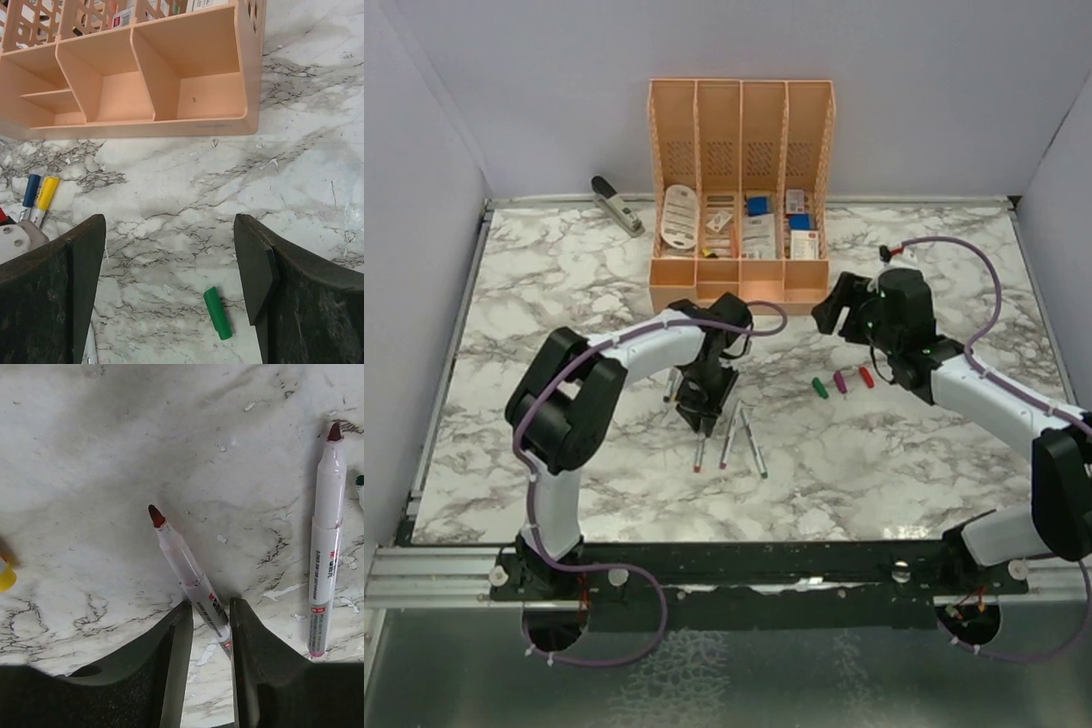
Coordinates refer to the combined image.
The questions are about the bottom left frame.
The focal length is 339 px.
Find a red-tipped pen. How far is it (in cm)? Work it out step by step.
Position in the image: (187, 569)
Endpoints: (180, 586), (204, 573)
Span in the image = sqrt((204 - 180)^2 + (586 - 573)^2) = 27 px
Physical span ≈ 1.0 cm
Depth = focal length * physical span / span in the image = 339 * 1.0 / 27 = 12.6 cm
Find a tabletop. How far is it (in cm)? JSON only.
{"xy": [77, 439], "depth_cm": 8.5}
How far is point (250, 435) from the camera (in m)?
0.090
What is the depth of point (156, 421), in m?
0.084
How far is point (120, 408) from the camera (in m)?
0.080
